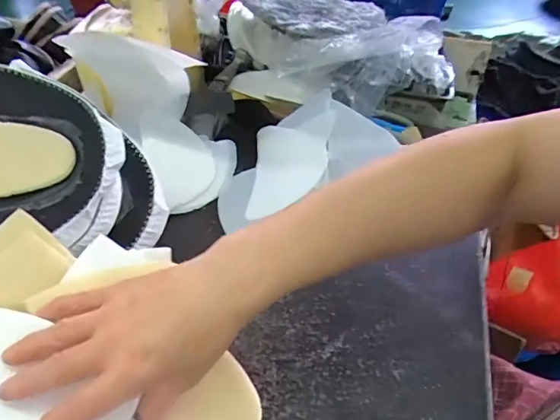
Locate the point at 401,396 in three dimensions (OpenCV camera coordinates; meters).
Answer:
(0.086, 0.132, 0.329)

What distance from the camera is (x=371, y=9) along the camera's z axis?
0.572 metres

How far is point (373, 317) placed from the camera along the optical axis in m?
0.375

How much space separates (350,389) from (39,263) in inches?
9.41

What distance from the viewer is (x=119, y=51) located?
1.451ft

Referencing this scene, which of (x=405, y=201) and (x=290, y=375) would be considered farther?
(x=290, y=375)

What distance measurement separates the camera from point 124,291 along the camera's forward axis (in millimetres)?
266

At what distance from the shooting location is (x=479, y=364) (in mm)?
349

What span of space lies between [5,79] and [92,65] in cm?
10.2

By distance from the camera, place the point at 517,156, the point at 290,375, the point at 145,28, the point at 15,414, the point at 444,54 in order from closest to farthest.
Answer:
1. the point at 15,414
2. the point at 517,156
3. the point at 290,375
4. the point at 145,28
5. the point at 444,54

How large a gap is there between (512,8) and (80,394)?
8.455 ft

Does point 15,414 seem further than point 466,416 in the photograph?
No

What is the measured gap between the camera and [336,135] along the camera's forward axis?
0.506 metres

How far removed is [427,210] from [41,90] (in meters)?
0.326

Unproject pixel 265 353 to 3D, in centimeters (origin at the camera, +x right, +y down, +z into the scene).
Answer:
(-1.1, 10.9, 34.7)

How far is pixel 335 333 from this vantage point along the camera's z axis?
0.362 meters

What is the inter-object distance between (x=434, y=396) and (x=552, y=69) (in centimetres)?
115.2

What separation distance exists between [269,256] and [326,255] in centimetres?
3.9

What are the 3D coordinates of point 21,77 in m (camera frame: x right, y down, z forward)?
(-0.225, -0.116, 0.383)

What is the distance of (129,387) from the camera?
9.69 inches

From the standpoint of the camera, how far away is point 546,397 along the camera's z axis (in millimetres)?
395

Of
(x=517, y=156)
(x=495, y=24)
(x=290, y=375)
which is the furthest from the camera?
(x=495, y=24)

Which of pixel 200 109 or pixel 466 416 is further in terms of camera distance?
pixel 200 109
